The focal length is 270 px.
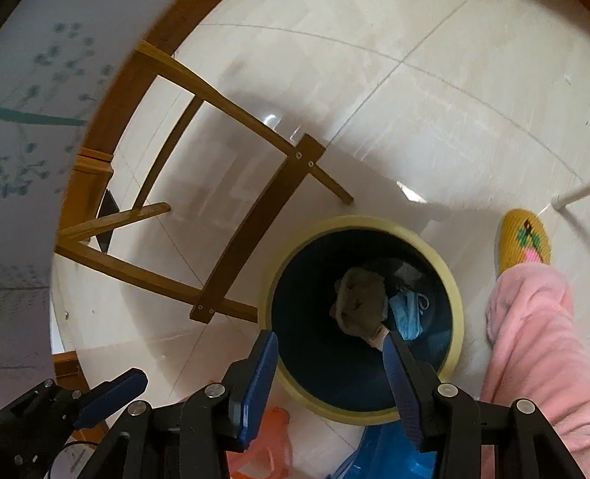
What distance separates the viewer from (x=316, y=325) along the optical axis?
1.434 ft

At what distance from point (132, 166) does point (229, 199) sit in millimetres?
794

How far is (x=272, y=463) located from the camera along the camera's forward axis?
512mm

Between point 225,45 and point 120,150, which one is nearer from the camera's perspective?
point 225,45

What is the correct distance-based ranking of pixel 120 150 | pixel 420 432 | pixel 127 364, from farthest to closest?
1. pixel 120 150
2. pixel 127 364
3. pixel 420 432

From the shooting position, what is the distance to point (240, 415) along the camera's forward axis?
70 mm

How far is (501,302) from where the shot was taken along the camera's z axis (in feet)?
1.04

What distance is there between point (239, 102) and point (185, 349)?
81.9cm

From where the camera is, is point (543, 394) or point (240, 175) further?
point (240, 175)

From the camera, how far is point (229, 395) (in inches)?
3.06

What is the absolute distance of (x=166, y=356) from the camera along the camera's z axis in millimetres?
877

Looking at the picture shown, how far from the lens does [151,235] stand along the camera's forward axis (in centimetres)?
97.7

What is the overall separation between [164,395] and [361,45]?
4.550 ft

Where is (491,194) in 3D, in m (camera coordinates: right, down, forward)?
(0.385, -0.102, 0.440)

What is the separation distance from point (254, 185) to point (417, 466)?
0.75 metres

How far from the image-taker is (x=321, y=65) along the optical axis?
0.67 m

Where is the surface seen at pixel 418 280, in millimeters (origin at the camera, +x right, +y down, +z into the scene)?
(221, 72, 455)

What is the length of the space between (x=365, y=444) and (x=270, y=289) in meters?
0.35

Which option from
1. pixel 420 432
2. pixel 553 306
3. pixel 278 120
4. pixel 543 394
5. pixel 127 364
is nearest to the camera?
pixel 420 432

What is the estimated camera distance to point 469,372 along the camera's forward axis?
421mm

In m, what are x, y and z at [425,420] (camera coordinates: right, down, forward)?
(0.037, 0.052, 0.060)

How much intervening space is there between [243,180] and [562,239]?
0.82 meters

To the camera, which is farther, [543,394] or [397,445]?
[397,445]
